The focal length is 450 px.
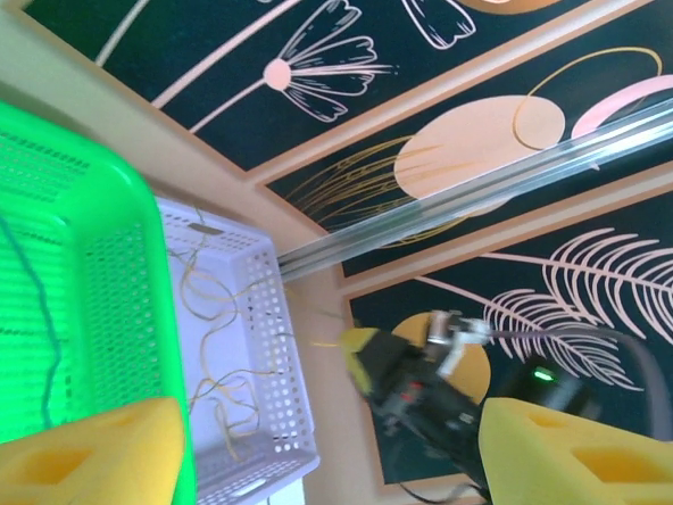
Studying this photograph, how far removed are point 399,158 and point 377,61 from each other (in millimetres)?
187

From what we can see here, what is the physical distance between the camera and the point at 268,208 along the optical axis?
72.3 cm

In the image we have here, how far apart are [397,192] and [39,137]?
1.688ft

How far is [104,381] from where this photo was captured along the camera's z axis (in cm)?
41.8

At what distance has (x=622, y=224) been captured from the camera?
25.68 inches

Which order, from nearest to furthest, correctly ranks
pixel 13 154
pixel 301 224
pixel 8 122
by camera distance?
pixel 8 122, pixel 13 154, pixel 301 224

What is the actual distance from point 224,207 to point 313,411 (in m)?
0.376

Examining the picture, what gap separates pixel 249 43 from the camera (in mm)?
446

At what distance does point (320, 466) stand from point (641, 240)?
0.594m

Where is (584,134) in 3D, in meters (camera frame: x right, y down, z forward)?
(0.374, -0.177, 0.682)

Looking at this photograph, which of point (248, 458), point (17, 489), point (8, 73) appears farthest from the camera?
point (248, 458)

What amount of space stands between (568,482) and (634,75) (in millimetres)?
681

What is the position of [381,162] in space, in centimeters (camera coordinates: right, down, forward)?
(6.6, -13.3, 66.3)

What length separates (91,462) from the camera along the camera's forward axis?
2.59 inches

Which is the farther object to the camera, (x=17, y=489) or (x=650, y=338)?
(x=650, y=338)

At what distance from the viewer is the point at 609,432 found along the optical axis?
7.5 centimetres

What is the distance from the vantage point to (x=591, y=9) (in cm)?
48.0

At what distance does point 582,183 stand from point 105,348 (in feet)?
2.253

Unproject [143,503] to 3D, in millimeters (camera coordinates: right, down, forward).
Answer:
(-33, 43, 76)

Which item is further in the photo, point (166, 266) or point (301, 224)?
point (301, 224)

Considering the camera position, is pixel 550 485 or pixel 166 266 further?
pixel 166 266

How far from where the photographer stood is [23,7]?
0.374 meters

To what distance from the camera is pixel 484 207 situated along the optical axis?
0.751 meters
